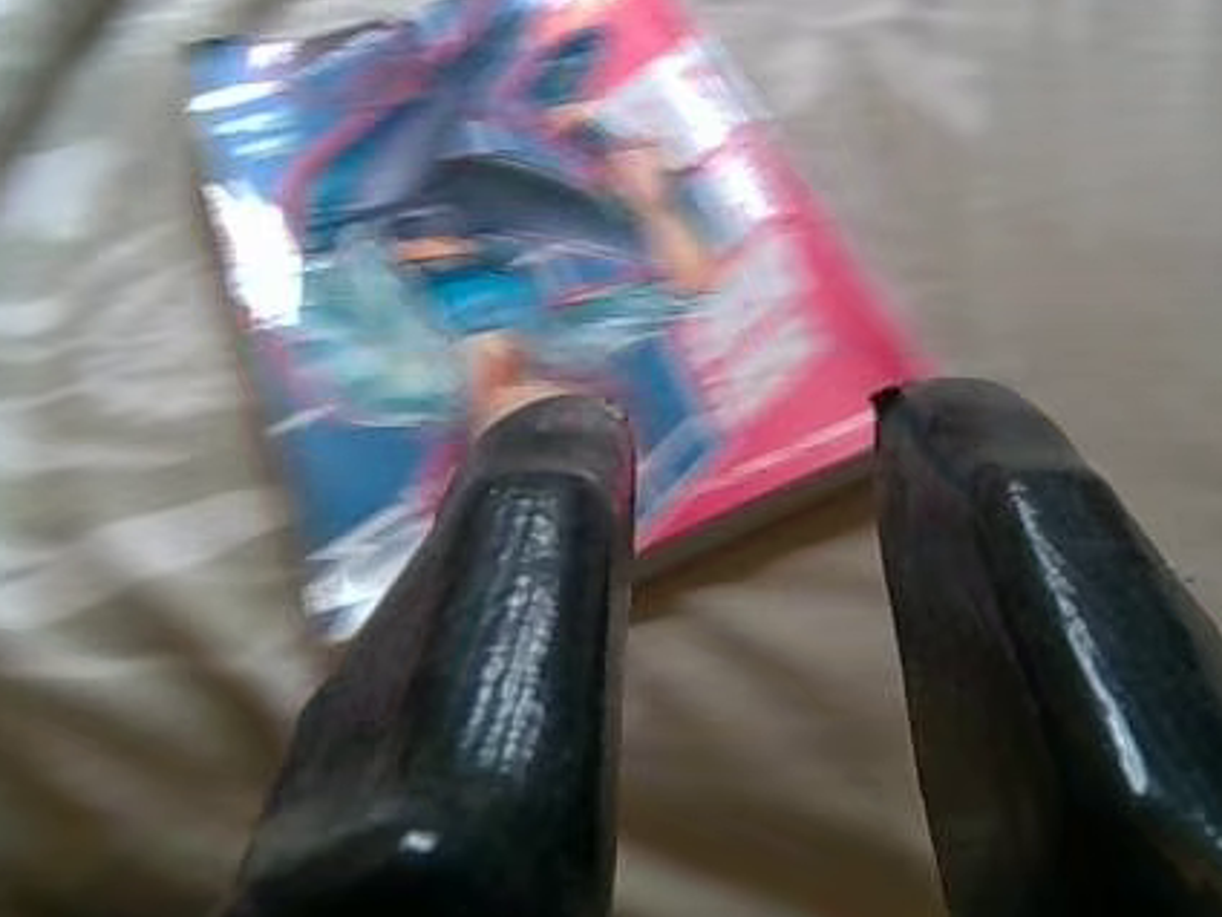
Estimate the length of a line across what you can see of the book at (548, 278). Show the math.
Real span ~ 15.0 cm
Endpoints: (249, 345), (826, 217)
Apparent span = sqrt((826 - 249)**2 + (345 - 217)**2) = 591 px
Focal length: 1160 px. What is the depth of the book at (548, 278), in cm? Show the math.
Distance = focal length * real span / apparent span = 1160 * 15.0 / 591 = 29.4 cm
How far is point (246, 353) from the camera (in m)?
0.292
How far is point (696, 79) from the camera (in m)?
0.339
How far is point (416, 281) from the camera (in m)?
0.298
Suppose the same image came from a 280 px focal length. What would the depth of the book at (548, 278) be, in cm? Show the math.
Distance = focal length * real span / apparent span = 280 * 15.0 / 591 = 7.1 cm
